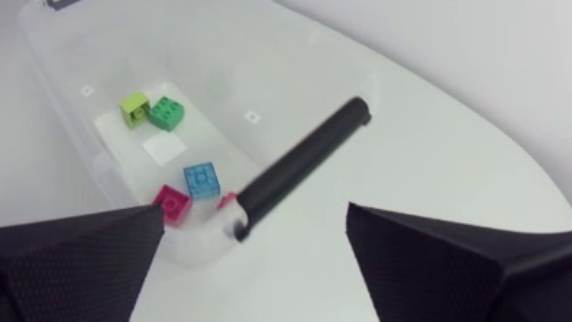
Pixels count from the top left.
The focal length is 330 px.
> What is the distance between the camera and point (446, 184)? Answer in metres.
About 0.412 metres.
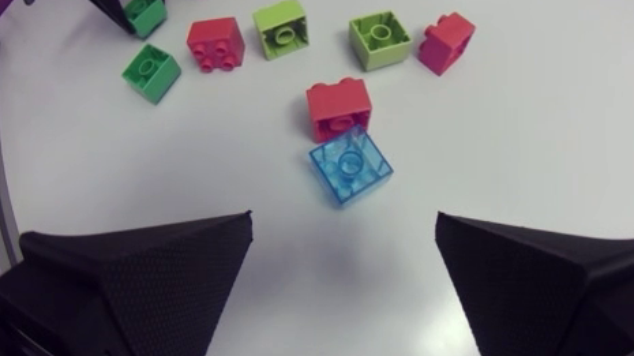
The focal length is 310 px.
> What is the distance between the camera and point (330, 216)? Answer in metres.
About 0.171 metres.
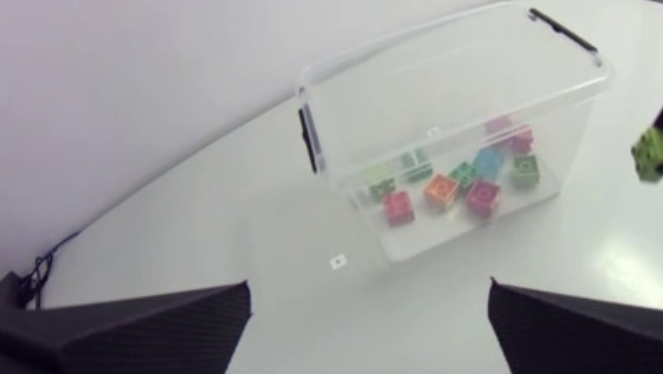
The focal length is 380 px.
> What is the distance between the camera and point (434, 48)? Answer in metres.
About 0.407 metres.
